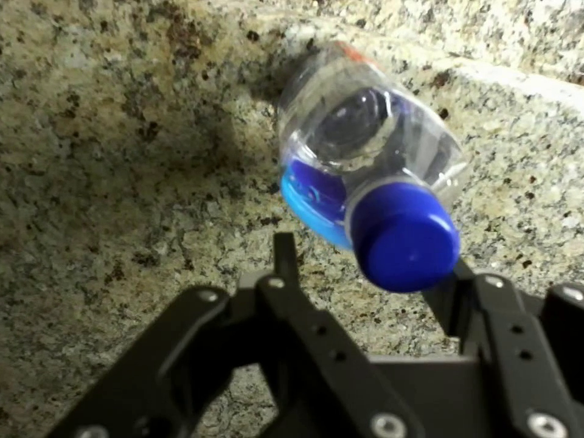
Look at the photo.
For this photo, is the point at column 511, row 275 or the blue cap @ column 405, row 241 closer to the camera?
blue cap @ column 405, row 241
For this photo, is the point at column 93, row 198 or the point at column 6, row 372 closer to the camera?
point at column 93, row 198
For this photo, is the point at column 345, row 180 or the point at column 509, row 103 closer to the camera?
point at column 345, row 180
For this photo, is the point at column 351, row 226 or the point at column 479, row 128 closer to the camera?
point at column 351, row 226
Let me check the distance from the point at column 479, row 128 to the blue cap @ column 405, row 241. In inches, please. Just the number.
8.2
